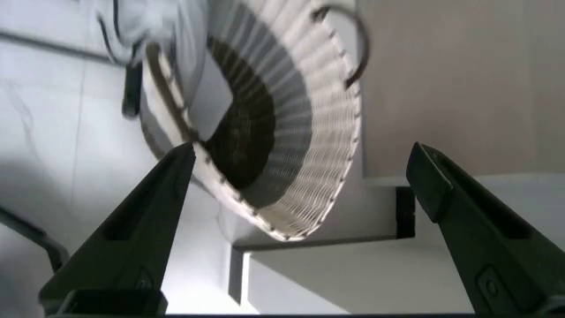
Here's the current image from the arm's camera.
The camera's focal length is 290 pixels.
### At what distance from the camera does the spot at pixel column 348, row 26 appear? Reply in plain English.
Seen from the camera, the spot at pixel column 348, row 26 lies at a depth of 1.181 m.

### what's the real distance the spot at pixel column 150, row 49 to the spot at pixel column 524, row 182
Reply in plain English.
From the spot at pixel column 150, row 49 to the spot at pixel column 524, row 182 it is 0.953 m.

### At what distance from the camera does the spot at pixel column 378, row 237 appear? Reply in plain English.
The spot at pixel column 378, row 237 has a depth from the camera of 1.193 m.

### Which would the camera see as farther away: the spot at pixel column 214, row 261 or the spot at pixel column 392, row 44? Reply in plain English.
Of the spot at pixel column 214, row 261 and the spot at pixel column 392, row 44, the more remote from the camera is the spot at pixel column 392, row 44.

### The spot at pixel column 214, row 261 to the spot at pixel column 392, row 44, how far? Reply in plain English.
The distance from the spot at pixel column 214, row 261 to the spot at pixel column 392, row 44 is 0.992 m.

